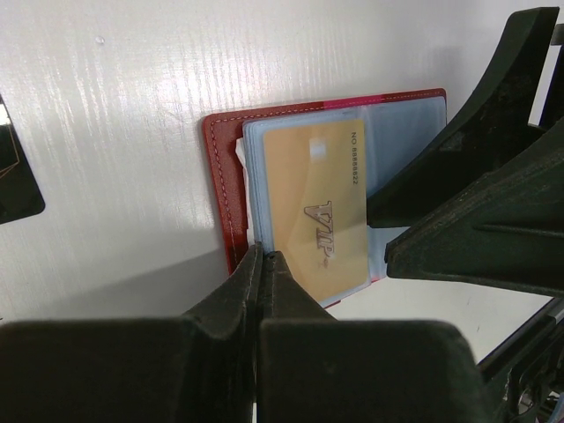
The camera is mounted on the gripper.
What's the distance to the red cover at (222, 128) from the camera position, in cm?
13.7cm

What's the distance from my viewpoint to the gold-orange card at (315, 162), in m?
0.153m

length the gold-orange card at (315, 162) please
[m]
0.083m

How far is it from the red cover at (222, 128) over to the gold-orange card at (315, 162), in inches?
1.7in

